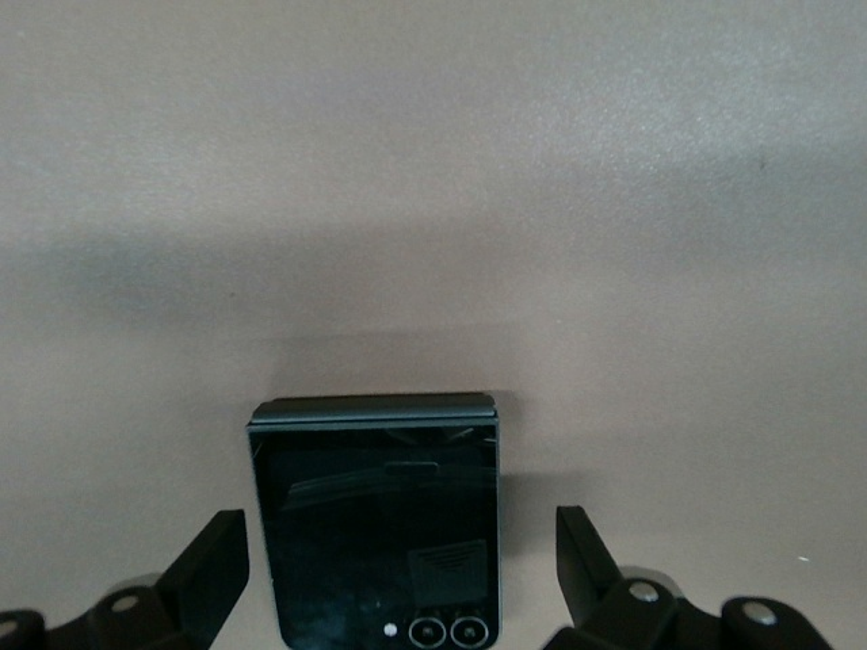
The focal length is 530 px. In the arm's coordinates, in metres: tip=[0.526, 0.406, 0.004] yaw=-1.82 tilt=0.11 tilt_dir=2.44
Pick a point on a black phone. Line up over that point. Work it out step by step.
Black phone: pixel (373, 528)
Where the gripper would land: (402, 517)
Offset right in the image ≈ -0.007 m
Offset up in the image ≈ 0.006 m (measured parallel to the ground, though from here the point appears below the landing spot)
Image right, in the arm's axes = (cos(yaw), sin(yaw)) = (cos(-1.82), sin(-1.82)) = (-0.247, -0.969)
Image up, in the arm's axes = (-sin(yaw), cos(yaw)) = (0.969, -0.247)
Move = offset right * image right + offset up * image up = -0.007 * (-0.247, -0.969) + 0.006 * (0.969, -0.247) = (0.008, 0.005) m
Target = tip + move = (0.526, 0.406) + (0.008, 0.005) = (0.534, 0.411) m
Distance to move = sqrt(0.008^2 + 0.005^2) = 0.009 m
Lined up before moving (within 0.02 m)? 0.009 < 0.02, so yes
